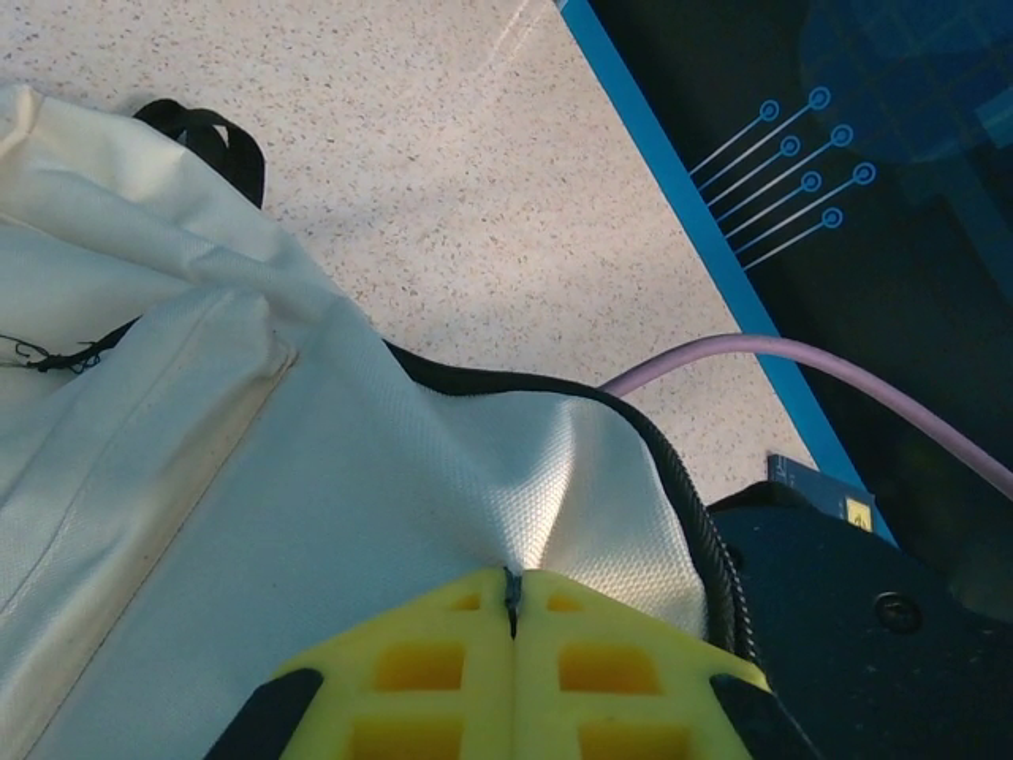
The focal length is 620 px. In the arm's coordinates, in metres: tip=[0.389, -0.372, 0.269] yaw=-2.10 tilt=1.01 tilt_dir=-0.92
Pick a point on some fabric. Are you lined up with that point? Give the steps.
Fabric: at (138, 459)
Going straight down, the gripper lands at: (242, 639)
Error right in the image ≈ -0.058 m
Error up in the image ≈ 0.050 m
Image right, in the arm's axes = (cos(yaw), sin(yaw)) = (cos(-2.10), sin(-2.10)) = (-0.505, -0.863)
Image up, in the arm's axes = (-sin(yaw), cos(yaw)) = (0.863, -0.505)
Move = error right · image right + error up · image up = -0.058 · (-0.505, -0.863) + 0.050 · (0.863, -0.505) = (0.072, 0.025) m
Goal = tip + move = (0.389, -0.372) + (0.072, 0.025) = (0.461, -0.347) m
Length of the move = √(0.072² + 0.025²) = 0.076 m
Lined up (within 0.02 m)? 0.076 ≥ 0.02, so no
